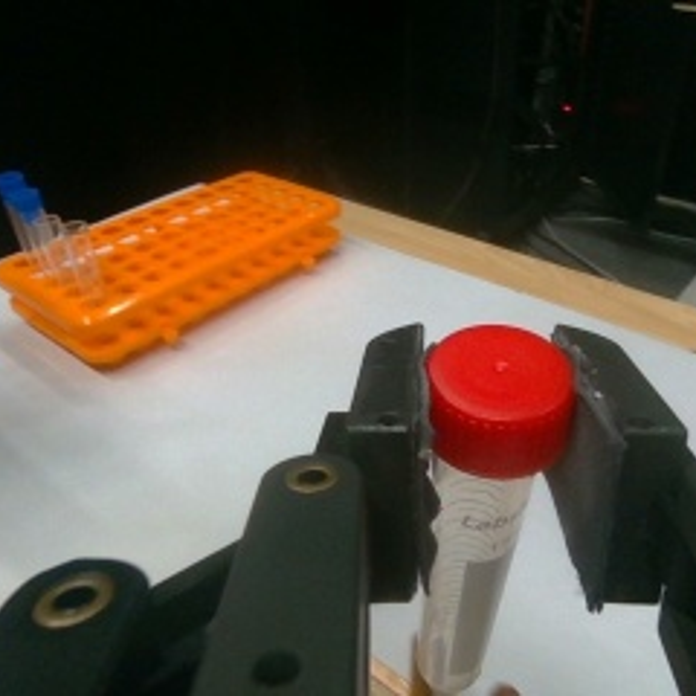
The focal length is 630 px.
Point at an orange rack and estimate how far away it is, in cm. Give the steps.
Pixel: (169, 262)
Edges: (31, 324), (337, 208)
Size in the image = √((337 − 31)² + (324 − 208)²) = 327 px
Real size ≈ 24.4 cm
Depth = focal length × real size / size in the image = 630 × 24.4 / 327 = 47.0 cm
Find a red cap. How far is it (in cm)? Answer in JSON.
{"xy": [500, 395], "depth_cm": 7.6}
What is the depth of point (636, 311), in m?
0.524
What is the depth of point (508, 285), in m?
0.554
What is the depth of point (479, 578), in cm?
10.5
